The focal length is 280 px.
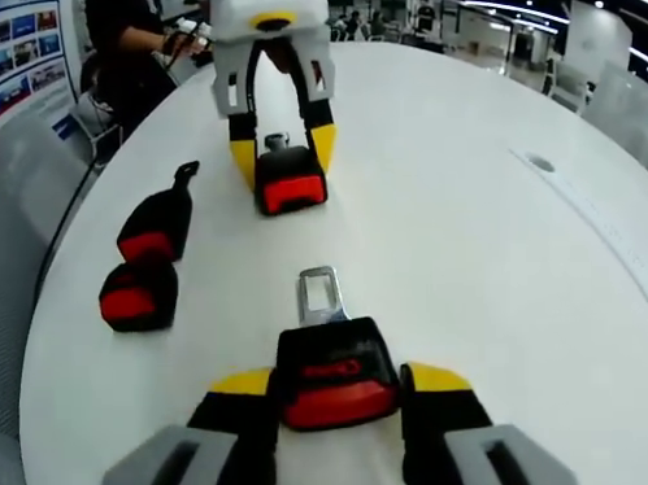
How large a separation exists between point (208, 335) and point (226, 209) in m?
0.112

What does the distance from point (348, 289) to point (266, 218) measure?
0.088 meters

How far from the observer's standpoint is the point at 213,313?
0.149m

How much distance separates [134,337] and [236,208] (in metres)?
0.129

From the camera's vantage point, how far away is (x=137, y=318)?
129 mm

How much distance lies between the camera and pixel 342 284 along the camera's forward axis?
158 mm

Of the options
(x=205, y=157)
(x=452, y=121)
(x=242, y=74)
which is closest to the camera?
(x=242, y=74)

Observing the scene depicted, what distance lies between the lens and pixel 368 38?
14.776 ft

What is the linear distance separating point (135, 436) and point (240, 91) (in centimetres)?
23.8

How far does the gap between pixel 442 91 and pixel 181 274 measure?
548mm

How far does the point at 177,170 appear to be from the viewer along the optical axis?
27.1 centimetres

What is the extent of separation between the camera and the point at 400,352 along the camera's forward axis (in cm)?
12.6

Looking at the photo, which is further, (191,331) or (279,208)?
(279,208)

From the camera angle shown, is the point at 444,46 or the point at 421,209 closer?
the point at 421,209

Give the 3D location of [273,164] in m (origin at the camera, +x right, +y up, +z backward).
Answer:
(-0.040, 0.062, -0.209)

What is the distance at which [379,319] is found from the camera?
5.53 inches

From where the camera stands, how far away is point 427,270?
0.160 m

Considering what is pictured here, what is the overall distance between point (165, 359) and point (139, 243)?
0.082 meters

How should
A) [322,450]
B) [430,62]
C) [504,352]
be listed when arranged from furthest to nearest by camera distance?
[430,62], [504,352], [322,450]

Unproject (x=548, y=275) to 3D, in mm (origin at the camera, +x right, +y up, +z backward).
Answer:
(160, -23, -146)

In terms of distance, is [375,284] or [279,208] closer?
[375,284]

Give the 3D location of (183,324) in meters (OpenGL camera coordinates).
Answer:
(-0.084, -0.049, -0.144)

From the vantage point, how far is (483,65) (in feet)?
12.730
